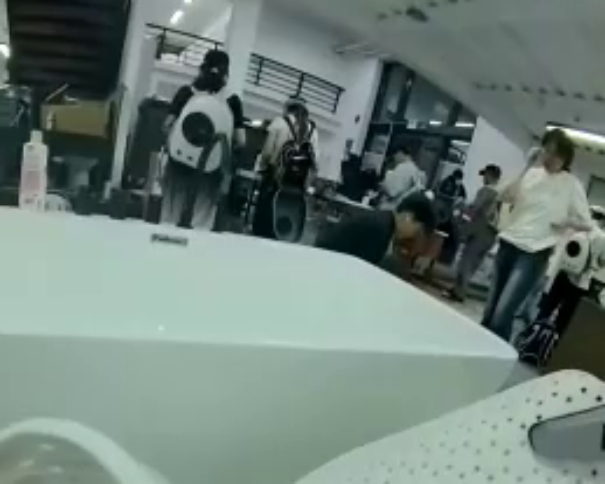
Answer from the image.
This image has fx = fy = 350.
Could you check if pixel (414, 45) is closer to the camera than 3 m? -> No.
If I drew a straight line from pixel (489, 113) to pixel (510, 258), how long would it be? A rough figure will do. -> Approx. 4.4 m.
What's the depth to pixel (510, 258)? A rough figure will do. -> Approx. 2.3 m.
I'd like to know the distance between pixel (248, 398) and pixel (414, 45). A rough figure will do. -> Approx. 5.0 m.
Work out how far pixel (281, 202) is from pixel (384, 188). A rough figure will do. -> Approx. 1.6 m.
Can you tell how far pixel (288, 199) is from the camera? A rough figure will do. -> Approx. 3.1 m.
Tell which is farther away: pixel (248, 398) or pixel (489, 113). -> Pixel (489, 113).
